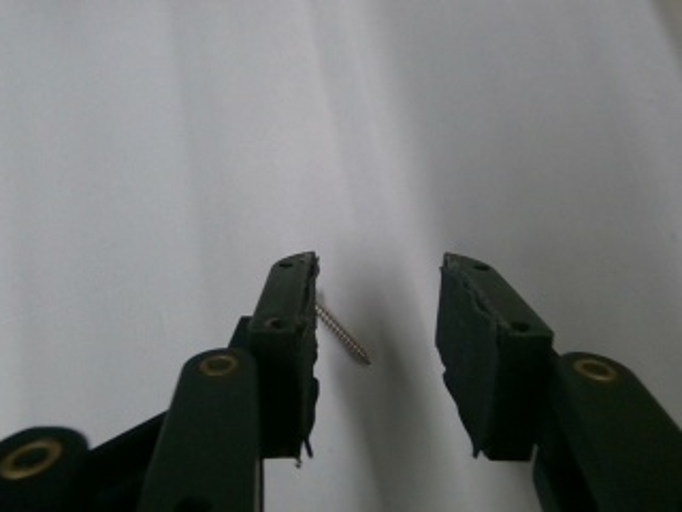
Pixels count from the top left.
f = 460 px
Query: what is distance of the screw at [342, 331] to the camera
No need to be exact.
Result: About 13 centimetres.
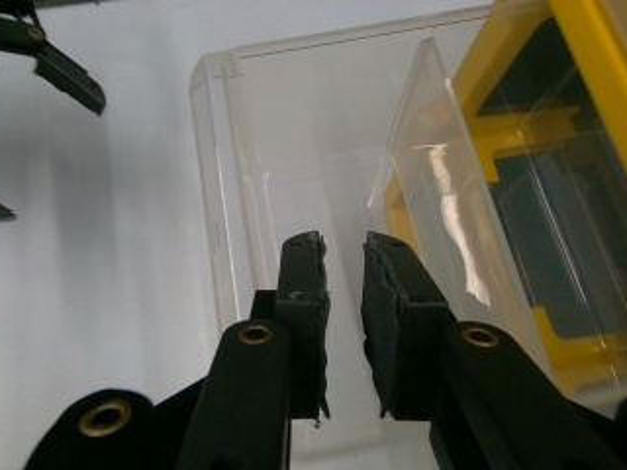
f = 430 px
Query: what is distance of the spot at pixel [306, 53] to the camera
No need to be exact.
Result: About 13 centimetres.
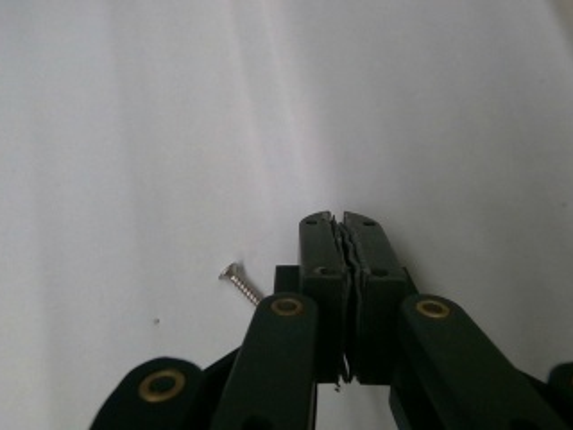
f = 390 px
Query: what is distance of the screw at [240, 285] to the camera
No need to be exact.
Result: About 12 centimetres.
